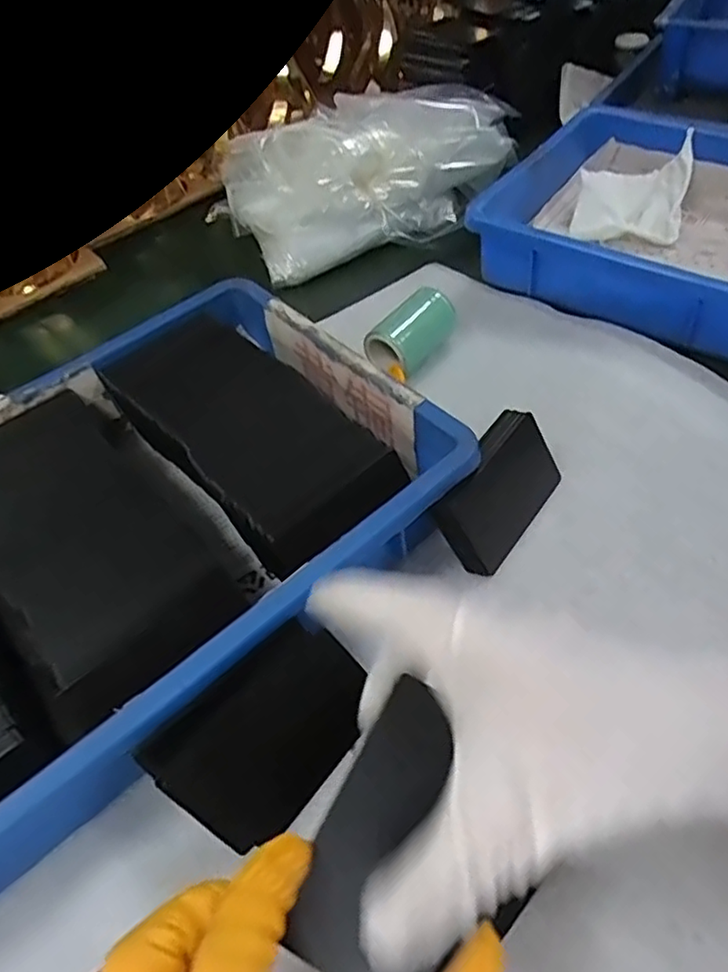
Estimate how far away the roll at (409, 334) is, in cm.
45.8
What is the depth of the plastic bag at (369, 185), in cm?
55.4
